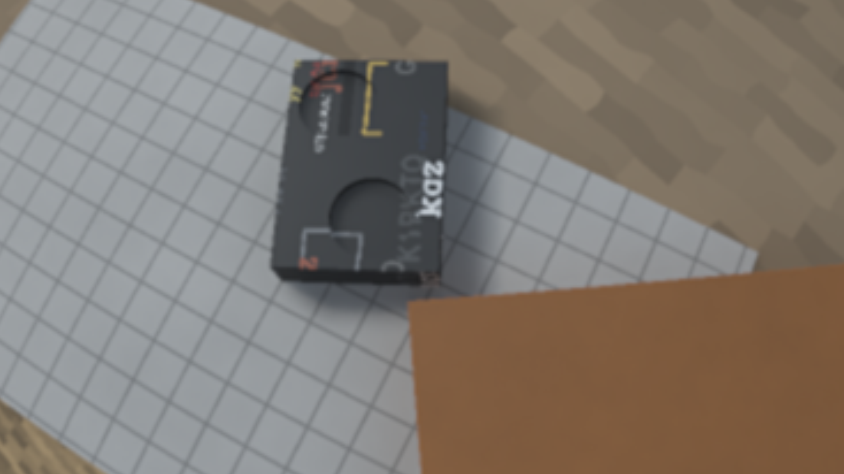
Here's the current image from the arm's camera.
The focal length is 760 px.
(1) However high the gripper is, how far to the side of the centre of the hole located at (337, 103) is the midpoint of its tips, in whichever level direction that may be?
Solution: About 18 cm
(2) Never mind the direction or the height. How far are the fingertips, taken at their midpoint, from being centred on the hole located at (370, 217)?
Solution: About 12 cm
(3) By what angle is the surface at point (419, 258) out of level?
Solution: About 2 deg
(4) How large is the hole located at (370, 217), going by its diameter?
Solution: About 4 cm
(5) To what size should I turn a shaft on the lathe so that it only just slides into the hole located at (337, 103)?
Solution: About 4 cm
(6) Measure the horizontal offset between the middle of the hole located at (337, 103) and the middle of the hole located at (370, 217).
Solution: About 6 cm
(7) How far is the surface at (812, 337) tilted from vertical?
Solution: About 90 deg
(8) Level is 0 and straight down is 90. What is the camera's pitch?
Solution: About 72 deg
